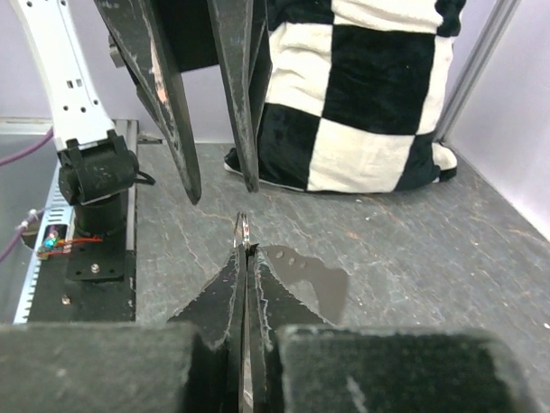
- what depth is the spot at <292, 23> at
Use centimetres.
- Maybe 59.6 cm.
- what depth is the spot at <248, 67> at
Use centimetres.
- Maybe 14.8 cm.
- what depth is the spot at <492, 305> at
Use centimetres.
- Maybe 57.3 cm.
- what depth is the spot at <148, 61> at
Use centimetres.
- Maybe 14.2 cm.
